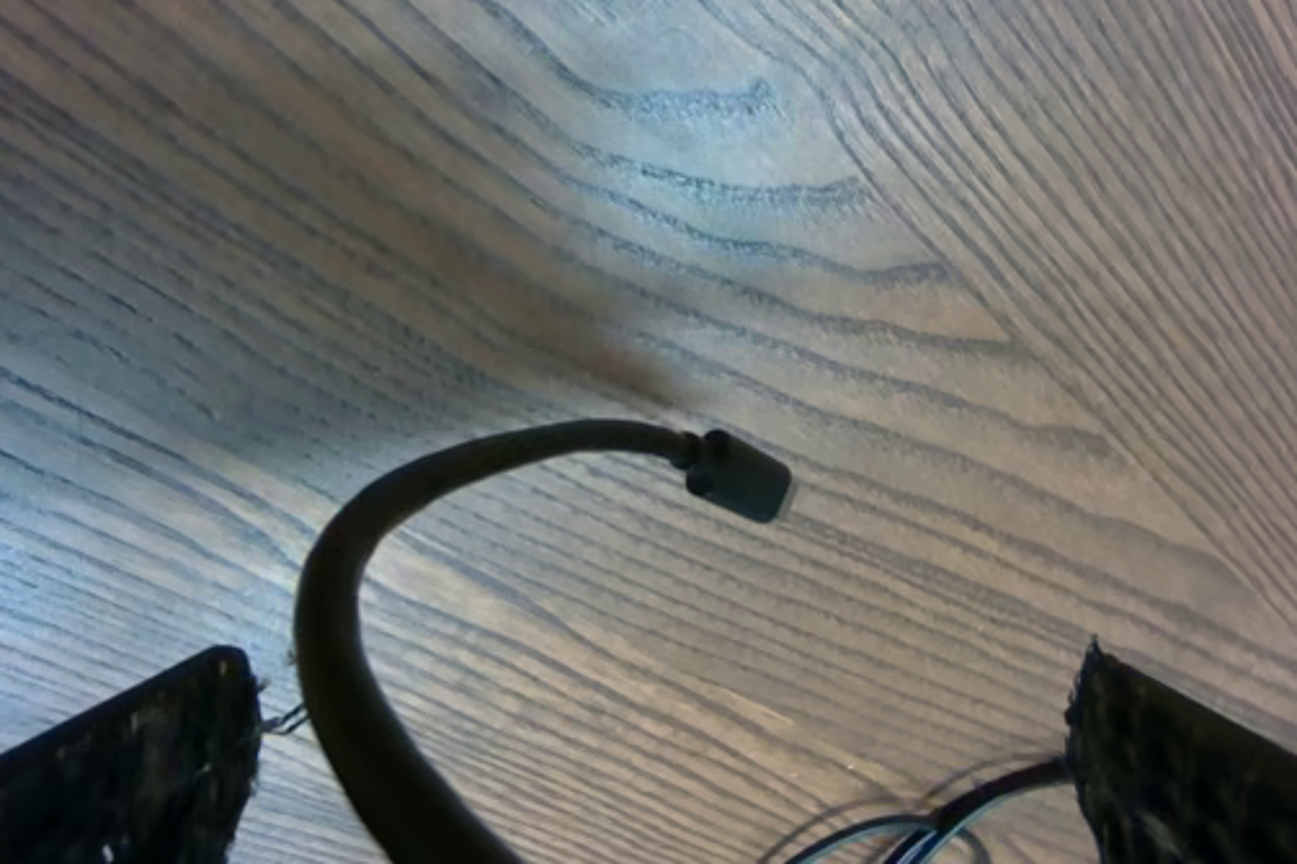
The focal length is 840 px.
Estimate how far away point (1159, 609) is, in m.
0.276
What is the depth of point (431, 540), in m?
0.185
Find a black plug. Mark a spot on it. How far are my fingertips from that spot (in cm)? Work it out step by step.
Where the fingertips would meet: pixel (668, 697), depth: about 9.5 cm
Black plug: pixel (738, 478), depth: about 19.8 cm
Forward = object depth - fingertip depth = 19.8 - 9.5 = 10.3 cm
Right of the fingertips: about 1.6 cm
Down from the fingertips: about -1.6 cm
Total distance = sqrt(forward^2 + right^2 + down^2) = sqrt(10.3^2 + 1.6^2 + (-1.6)^2) = 10.5 cm
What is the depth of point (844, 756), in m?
0.256
